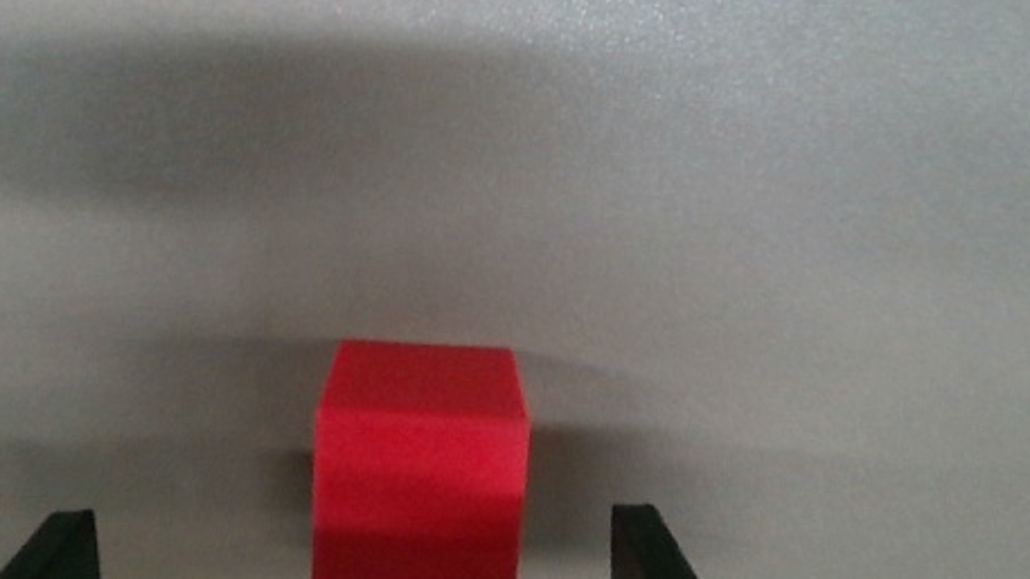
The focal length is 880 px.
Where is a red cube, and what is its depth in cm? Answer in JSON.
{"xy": [420, 460], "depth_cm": 14.0}
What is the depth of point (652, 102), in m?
0.161
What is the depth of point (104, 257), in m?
0.170
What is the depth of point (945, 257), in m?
0.165
